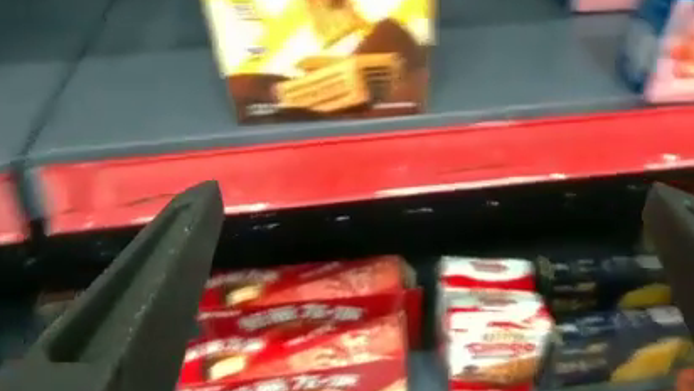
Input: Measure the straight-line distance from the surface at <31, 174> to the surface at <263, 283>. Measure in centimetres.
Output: Just about 36.5 cm.
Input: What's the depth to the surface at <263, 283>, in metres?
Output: It's about 0.669 m away.
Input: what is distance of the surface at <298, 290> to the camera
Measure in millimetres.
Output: That's 654 mm.
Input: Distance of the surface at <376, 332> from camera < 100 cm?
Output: Yep
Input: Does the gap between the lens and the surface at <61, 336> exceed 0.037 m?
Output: Yep
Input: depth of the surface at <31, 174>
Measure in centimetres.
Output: Its depth is about 33.4 cm.
